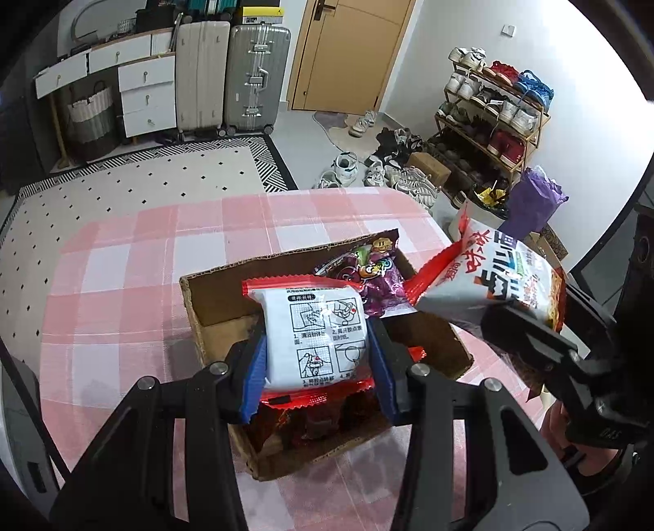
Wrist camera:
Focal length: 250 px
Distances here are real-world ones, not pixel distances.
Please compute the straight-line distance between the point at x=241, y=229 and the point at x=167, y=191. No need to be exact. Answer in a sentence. The distance separating the point at x=241, y=229 and the point at x=167, y=191 is roughly 46 in.
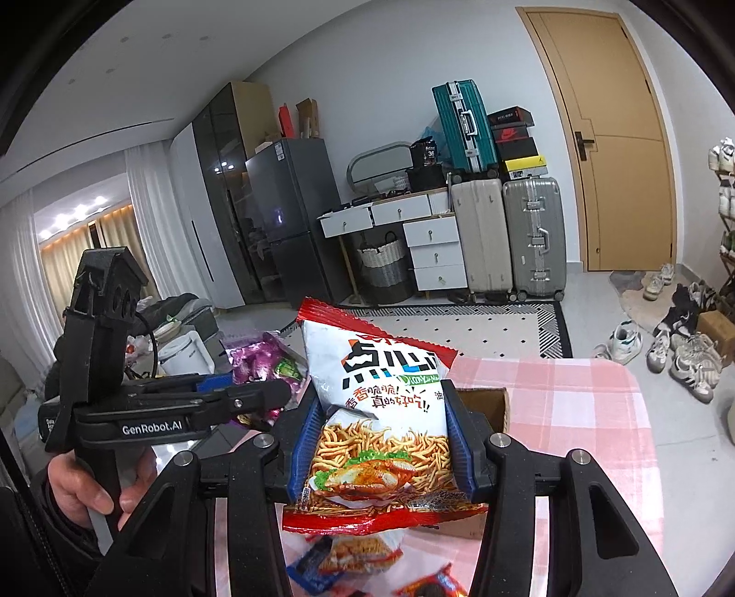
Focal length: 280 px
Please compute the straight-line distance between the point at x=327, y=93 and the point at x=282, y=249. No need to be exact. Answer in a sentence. The distance separating the point at x=327, y=93 and the point at x=282, y=249 is roughly 70 in.
